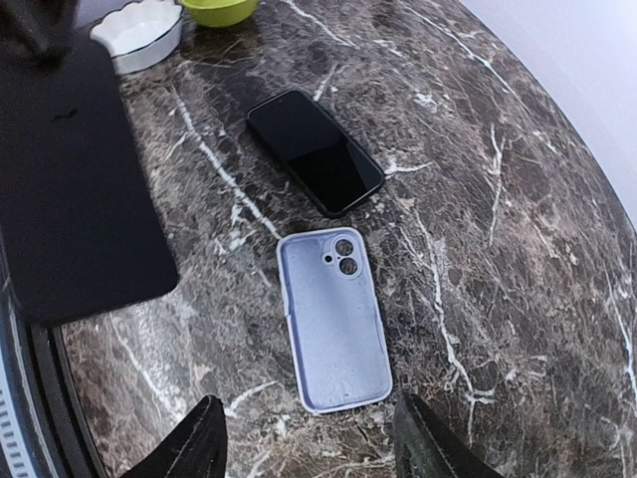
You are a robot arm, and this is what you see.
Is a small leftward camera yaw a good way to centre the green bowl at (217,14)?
yes
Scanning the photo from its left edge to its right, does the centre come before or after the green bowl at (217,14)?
after
